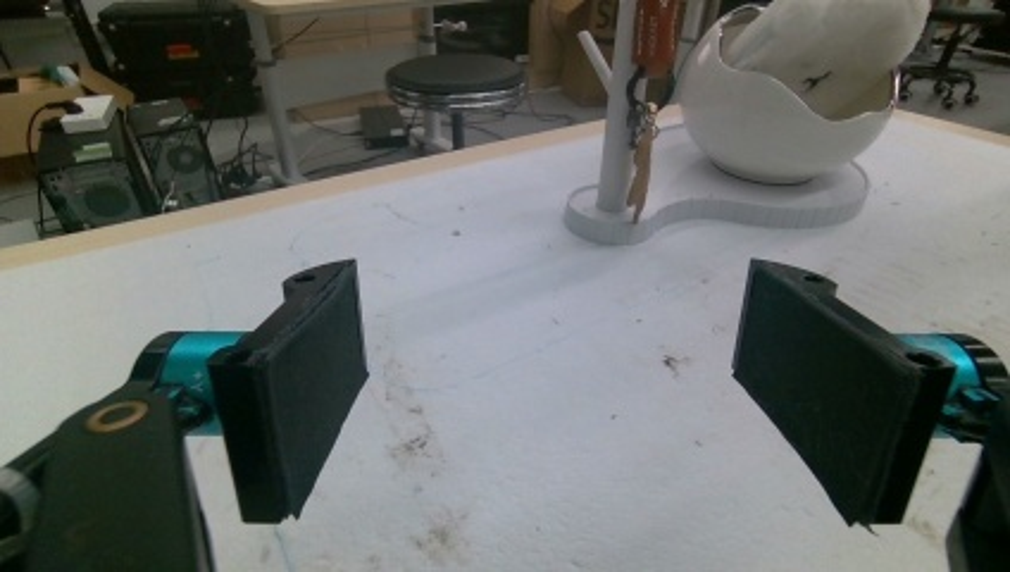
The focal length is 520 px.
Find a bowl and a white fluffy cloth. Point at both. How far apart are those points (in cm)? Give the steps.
Bowl: at (758, 132), depth: about 32.9 cm
White fluffy cloth: at (825, 44), depth: about 30.3 cm
Offset across the image: about 5.3 cm
Depth offset = 32.9 - 30.3 = 2.6 cm
Total distance = sqrt(offset across the image^2 + depth offset^2) = sqrt(5.3^2 + 2.6^2) = 5.9 cm
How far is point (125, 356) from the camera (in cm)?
23.3
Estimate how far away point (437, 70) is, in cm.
113.7
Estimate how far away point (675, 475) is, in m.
0.189
